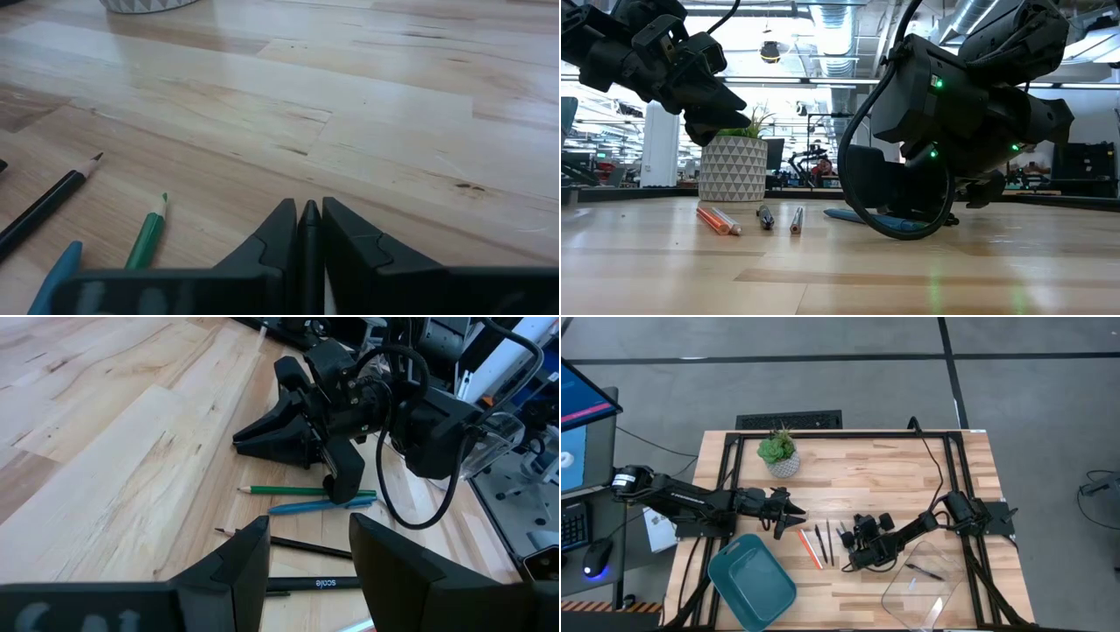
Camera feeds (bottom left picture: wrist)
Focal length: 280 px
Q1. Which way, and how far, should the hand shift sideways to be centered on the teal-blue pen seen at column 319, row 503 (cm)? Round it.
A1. right: 3 cm

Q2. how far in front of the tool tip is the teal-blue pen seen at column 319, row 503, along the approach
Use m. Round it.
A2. about 0.17 m

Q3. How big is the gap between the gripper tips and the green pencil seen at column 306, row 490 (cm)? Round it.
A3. about 19 cm

